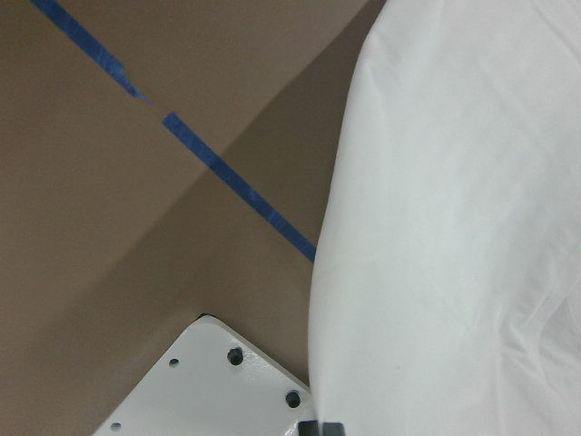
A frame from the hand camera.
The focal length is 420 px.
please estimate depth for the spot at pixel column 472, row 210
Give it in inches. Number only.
13.1
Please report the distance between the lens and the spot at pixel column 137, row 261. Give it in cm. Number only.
28.3
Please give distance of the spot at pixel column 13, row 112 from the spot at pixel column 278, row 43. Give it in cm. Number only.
16.8
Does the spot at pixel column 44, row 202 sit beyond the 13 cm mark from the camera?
yes
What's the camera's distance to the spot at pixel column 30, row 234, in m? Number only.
0.264
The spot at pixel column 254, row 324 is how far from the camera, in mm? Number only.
312
